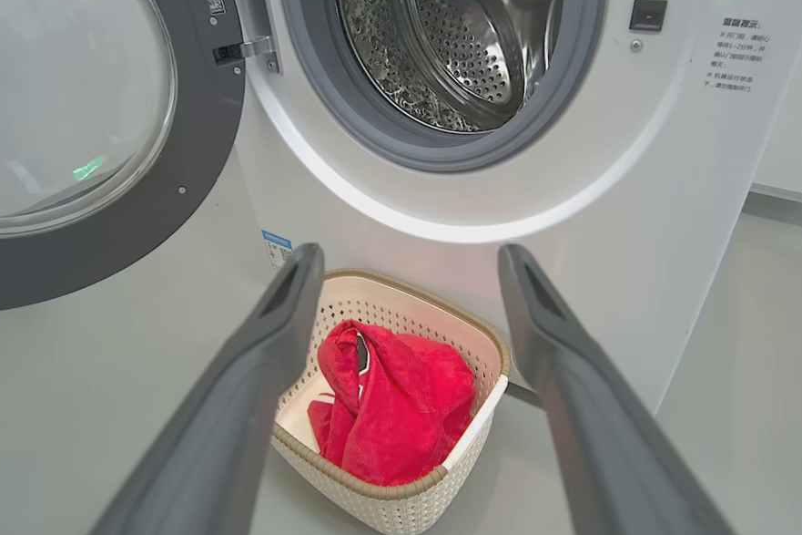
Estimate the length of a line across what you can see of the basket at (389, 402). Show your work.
Physical size ≈ 23.6 cm
Edges: (348, 513), (430, 295)
Size in pixels = √((430 - 348)² + (513 - 295)²) = 233 px
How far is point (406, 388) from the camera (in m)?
0.428
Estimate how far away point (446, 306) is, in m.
0.521
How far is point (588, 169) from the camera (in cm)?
37.8
